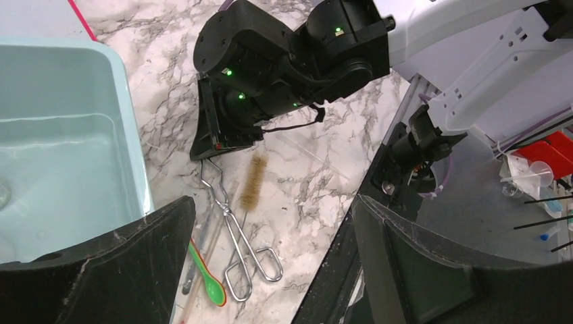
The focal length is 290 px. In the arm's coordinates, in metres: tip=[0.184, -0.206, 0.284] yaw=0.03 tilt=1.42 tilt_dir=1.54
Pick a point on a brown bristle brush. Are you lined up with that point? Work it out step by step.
Brown bristle brush: at (255, 175)
Spot straight below the gripper: (205, 280)
Error right in the image ≈ 0.059 m
Error up in the image ≈ 0.161 m
Image right, in the arm's axes = (cos(yaw), sin(yaw)) = (cos(0.03), sin(0.03)) = (1.000, 0.030)
Image up, in the arm's axes = (-sin(yaw), cos(yaw)) = (-0.030, 1.000)
Move = error right × image right + error up × image up = 0.059 × (1.000, 0.030) + 0.161 × (-0.030, 1.000) = (0.054, 0.163) m
New position = tip + move = (0.184, -0.206) + (0.054, 0.163) = (0.238, -0.043) m
Length of the move = √(0.054² + 0.163²) = 0.172 m
Lined up (within 0.02 m)? 0.172 ≥ 0.02, so no
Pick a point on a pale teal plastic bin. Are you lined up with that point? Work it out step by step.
Pale teal plastic bin: at (72, 165)
Spot straight below the gripper: (205, 280)
Error right in the image ≈ -0.179 m
Error up in the image ≈ 0.124 m
Image right, in the arm's axes = (cos(yaw), sin(yaw)) = (cos(0.03), sin(0.03)) = (1.000, 0.030)
Image up, in the arm's axes = (-sin(yaw), cos(yaw)) = (-0.030, 1.000)
Move = error right × image right + error up × image up = -0.179 × (1.000, 0.030) + 0.124 × (-0.030, 1.000) = (-0.183, 0.119) m
New position = tip + move = (0.184, -0.206) + (-0.183, 0.119) = (0.001, -0.087) m
Length of the move = √((-0.183)² + 0.119²) = 0.218 m
Lined up (within 0.02 m)? 0.218 ≥ 0.02, so no
